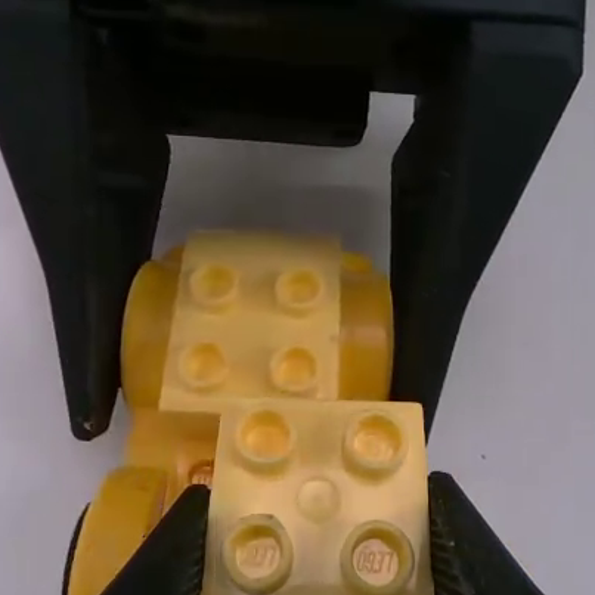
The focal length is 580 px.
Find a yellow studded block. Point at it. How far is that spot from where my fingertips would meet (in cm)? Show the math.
Where the fingertips would meet: pixel (302, 516), depth ≈ 9.5 cm
Yellow studded block: pixel (318, 558), depth ≈ 8.1 cm
Forward = object depth − fingertip depth = 8.1 − 9.5 = -1.4 cm
Right of the fingertips ≈ 0.2 cm
Down from the fingertips ≈ 0.1 cm
Total distance = √(forward² + right² + down²) = √((-1.4)² + 0.2² + 0.1²) = 1.4 cm
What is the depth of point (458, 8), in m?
0.09
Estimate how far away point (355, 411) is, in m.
0.09
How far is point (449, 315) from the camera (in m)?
0.11
